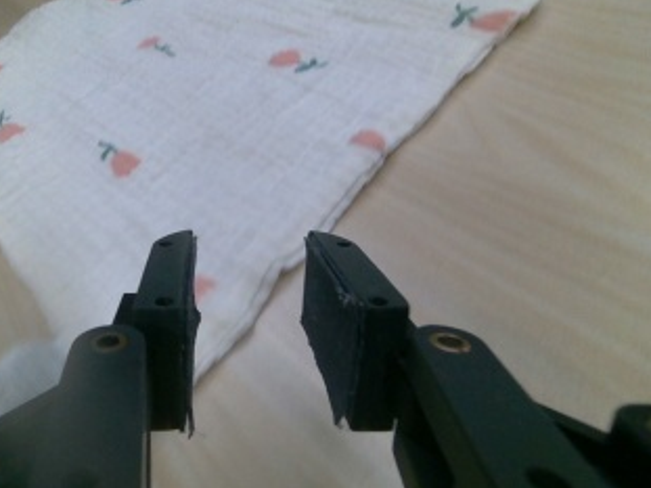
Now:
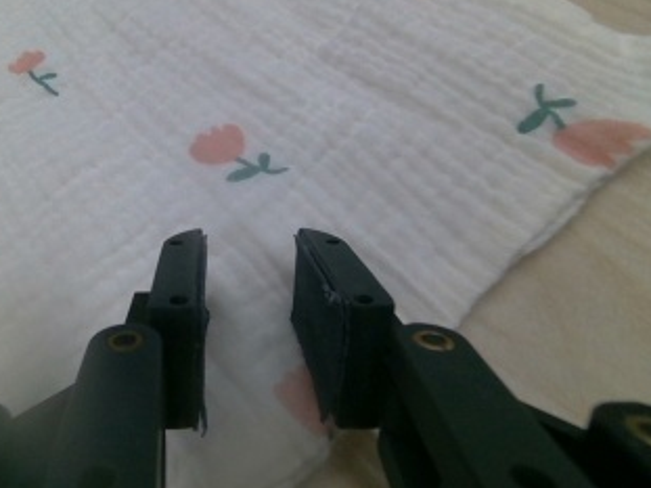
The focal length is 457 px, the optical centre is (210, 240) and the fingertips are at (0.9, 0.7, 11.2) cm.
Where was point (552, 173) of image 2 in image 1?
[469, 41]
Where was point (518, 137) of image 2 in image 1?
[449, 29]
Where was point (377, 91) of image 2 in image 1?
[370, 23]
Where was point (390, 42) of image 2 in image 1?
[373, 0]
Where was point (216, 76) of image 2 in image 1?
[273, 30]
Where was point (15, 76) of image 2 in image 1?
[144, 49]
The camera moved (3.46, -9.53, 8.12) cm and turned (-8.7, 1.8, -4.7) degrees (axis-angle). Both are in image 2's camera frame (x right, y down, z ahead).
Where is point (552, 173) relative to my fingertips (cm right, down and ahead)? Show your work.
Match in image 1: (469, 41)
Lens distortion: small
Without the rotation = (469, 41) rotated by (8.7, -1.8, 4.7) degrees = (489, -20)
Shift in y = -20 - 173 = -193 px
Pixels from centre = -20 - 240 = -260 px
Depth = (focal length * move down - pixels from centre * move ahead) / shift = (457 * (-9.53) - (-260) * 8.12) / (-193) = (-4355.21 - (-2111.2)) / (-193) = -2244.01 / (-193) = 11.6 cm
Right of the camera = (x - centre x) * depth / focal length = (552 - 210) * 11.6 / 457 = 8.7 cm
Down from the camera = (y - centre y) * depth / focal length = (173 - 240) * 11.6 / 457 = -1.7 cm
Offset = (right, down, depth) - fingertips = (8.7, -1.7, 11.6) - (0.9, 0.7, 11.2) = (7.8, -2.4, 0.4) cm
Is that point where the fingertips would close? no
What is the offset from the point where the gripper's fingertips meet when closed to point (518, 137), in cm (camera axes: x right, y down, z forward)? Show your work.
Match in image 1: (449, 29)
Lens distortion: small
Without the rotation = (449, 29) rotated by (8.7, -1.8, 4.7) degrees = (470, -36)
Shift in y = -36 - 137 = -173 px
Pixels from centre = -36 - 240 = -276 px
Depth = (focal length * move down - pixels from centre * move ahead) / shift = (457 * (-9.53) - (-276) * 8.12) / (-173) = (-4355.21 - (-2241.12)) / (-173) = -2114.09 / (-173) = 12.2 cm
Right of the camera = (x - centre x) * depth / focal length = (518 - 210) * 12.2 / 457 = 8.2 cm
Down from the camera = (y - centre y) * depth / focal length = (137 - 240) * 12.2 / 457 = -2.7 cm
Offset = (right, down, depth) - fingertips = (8.2, -2.7, 12.2) - (0.9, 0.7, 11.2) = (7.3, -3.4, 1.0) cm
Is that point where the fingertips would close? no
